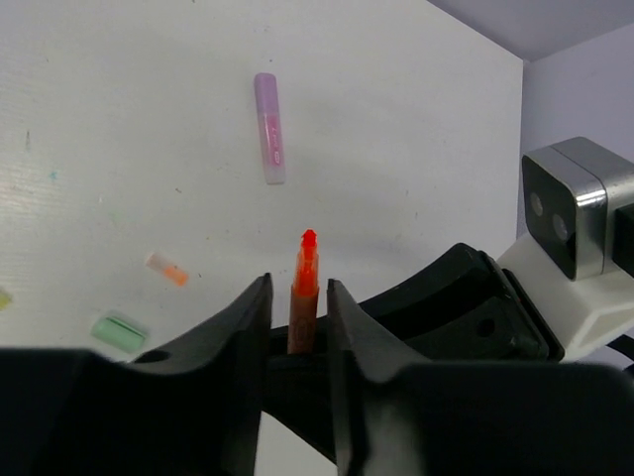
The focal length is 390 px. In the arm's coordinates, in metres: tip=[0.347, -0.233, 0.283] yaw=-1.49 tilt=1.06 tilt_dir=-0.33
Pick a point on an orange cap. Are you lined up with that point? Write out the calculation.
Orange cap: at (166, 269)
Going straight down, the gripper lands at: (300, 286)
Gap right in the image ≈ 0.017 m (as if seen from straight overhead; perspective puts the point's pixel left of the landing spot)
Gap up in the image ≈ 0.000 m
Image right, in the arm's axes = (cos(yaw), sin(yaw)) = (cos(-1.49), sin(-1.49)) = (0.081, -0.997)
Image up, in the arm's axes = (-sin(yaw), cos(yaw)) = (0.997, 0.081)
Move = gap right * image right + gap up * image up = 0.017 * (0.081, -0.997) + 0.000 * (0.997, 0.081) = (0.001, -0.017) m
New position = tip + move = (0.347, -0.233) + (0.001, -0.017) = (0.348, -0.250) m
Length of the move = sqrt(0.001^2 + (-0.017)^2) = 0.017 m
Lined up (within 0.02 m)? 0.017 < 0.02, so yes
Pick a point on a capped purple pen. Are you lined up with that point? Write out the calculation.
Capped purple pen: at (268, 130)
Going straight down, the gripper lands at: (300, 286)
Gap right in the image ≈ 0.112 m (as if seen from straight overhead; perspective puts the point's pixel left of the landing spot)
Gap up in the image ≈ 0.149 m
Image right, in the arm's axes = (cos(yaw), sin(yaw)) = (cos(-1.49), sin(-1.49)) = (0.081, -0.997)
Image up, in the arm's axes = (-sin(yaw), cos(yaw)) = (0.997, 0.081)
Move = gap right * image right + gap up * image up = 0.112 * (0.081, -0.997) + 0.149 * (0.997, 0.081) = (0.158, -0.100) m
New position = tip + move = (0.347, -0.233) + (0.158, -0.100) = (0.505, -0.333) m
Length of the move = sqrt(0.158^2 + (-0.100)^2) = 0.187 m
Lined up (within 0.02 m)? 0.187 >= 0.02, so no
